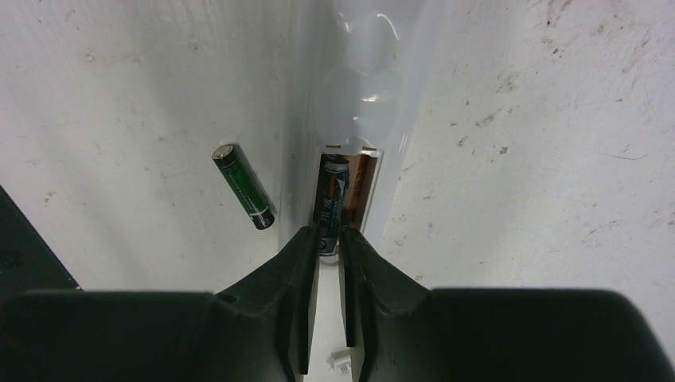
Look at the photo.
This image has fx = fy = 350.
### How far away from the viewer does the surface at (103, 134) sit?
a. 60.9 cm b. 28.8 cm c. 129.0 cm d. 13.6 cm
d

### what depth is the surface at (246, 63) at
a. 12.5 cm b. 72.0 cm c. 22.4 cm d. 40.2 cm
a

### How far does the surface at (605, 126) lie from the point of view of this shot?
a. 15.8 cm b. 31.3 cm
a

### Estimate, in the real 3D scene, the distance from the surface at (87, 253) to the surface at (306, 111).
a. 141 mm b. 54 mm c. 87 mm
a

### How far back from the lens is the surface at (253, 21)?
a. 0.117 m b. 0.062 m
a

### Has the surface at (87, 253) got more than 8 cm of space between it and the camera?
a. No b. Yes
b

